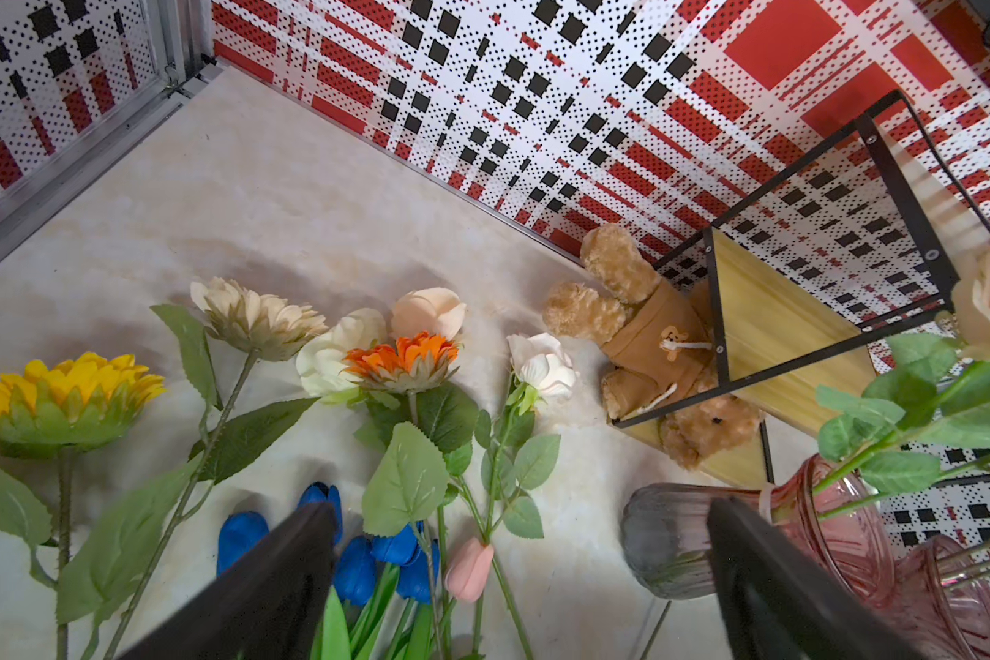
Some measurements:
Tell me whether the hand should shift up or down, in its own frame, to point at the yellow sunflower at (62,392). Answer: It's down in the gripper's frame.
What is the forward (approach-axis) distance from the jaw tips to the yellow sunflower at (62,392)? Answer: About 13.2 cm.
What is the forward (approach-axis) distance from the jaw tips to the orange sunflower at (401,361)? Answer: About 20.4 cm.
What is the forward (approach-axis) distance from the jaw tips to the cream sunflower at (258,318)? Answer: About 20.6 cm.
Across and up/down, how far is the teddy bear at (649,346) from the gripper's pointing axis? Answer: Shift 15.4 cm right and 19.0 cm down.
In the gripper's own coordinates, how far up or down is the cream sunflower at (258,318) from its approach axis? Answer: Move 7.2 cm down.
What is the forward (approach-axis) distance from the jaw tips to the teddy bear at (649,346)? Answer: About 34.5 cm.
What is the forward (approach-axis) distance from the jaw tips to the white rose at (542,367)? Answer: About 29.0 cm.
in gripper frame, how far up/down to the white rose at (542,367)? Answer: It's 17.8 cm down.
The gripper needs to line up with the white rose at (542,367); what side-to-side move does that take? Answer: Something like 2.4 cm right.
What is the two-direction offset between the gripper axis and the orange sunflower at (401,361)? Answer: Shift 9.3 cm left and 10.8 cm down.
